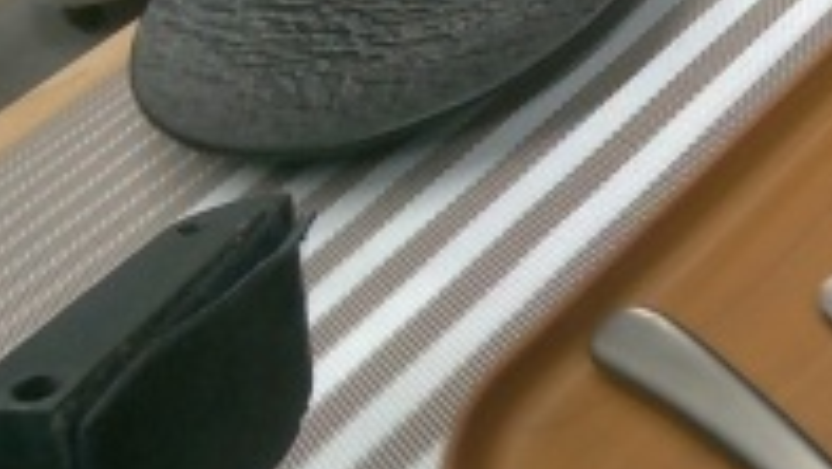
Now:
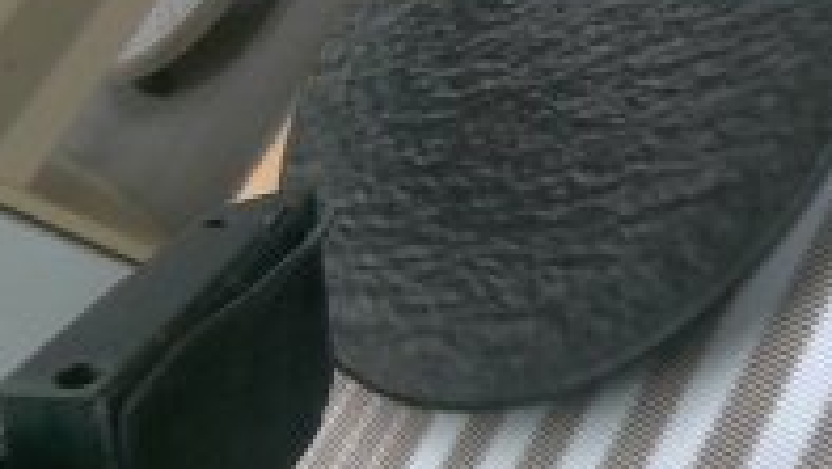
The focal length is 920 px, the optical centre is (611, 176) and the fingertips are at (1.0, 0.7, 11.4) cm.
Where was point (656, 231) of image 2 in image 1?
[446, 68]
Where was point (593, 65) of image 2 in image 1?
out of view
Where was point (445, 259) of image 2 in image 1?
[274, 69]
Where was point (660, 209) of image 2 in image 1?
[457, 56]
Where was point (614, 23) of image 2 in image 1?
out of view
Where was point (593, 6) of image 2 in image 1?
out of view
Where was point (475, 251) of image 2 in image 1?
[300, 66]
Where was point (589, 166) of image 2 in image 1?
[416, 25]
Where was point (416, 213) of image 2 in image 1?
[263, 35]
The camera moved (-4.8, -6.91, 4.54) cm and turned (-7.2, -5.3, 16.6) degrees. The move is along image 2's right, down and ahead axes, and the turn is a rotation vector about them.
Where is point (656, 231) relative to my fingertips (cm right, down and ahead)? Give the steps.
Match in image 1: (446, 68)
Lens distortion: small
Without the rotation = (446, 68) rotated by (7.2, 5.3, -16.6) degrees = (489, -7)
Disparity in y = -7 - 231 = -238 px
Pixels from centre = -7 - 176 = -183 px
Depth = (focal length * move down - pixels from centre * move ahead) / disparity = (920 * (-6.91) - (-183) * 4.54) / (-238) = (-6357.2 - (-830.82)) / (-238) = -5526.38 / (-238) = 23.2 cm
Right of the camera = (x - centre x) * depth / focal length = (656 - 611) * 23.2 / 920 = 1.1 cm
Down from the camera = (y - centre y) * depth / focal length = (231 - 176) * 23.2 / 920 = 1.4 cm
Offset = (right, down, depth) - fingertips = (1.1, 1.4, 23.2) - (1.0, 0.7, 11.4) = (0.1, 0.7, 11.8) cm
Between the fingers? no
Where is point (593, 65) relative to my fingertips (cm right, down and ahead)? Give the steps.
Match in image 1: out of view, so can't triangulate
Estimated depth ≈ 27.8 cm
Right of the camera = (x - centre x) * depth / focal length = (593 - 611) * 27.8 / 920 = -0.5 cm
Down from the camera = (y - centre y) * depth / focal length = (65 - 176) * 27.8 / 920 = -3.4 cm
Offset = (right, down, depth) - fingertips = (-0.5, -3.4, 27.8) - (1.0, 0.7, 11.4) = (-1.5, -4.1, 16.4) cm
Between the fingers? no
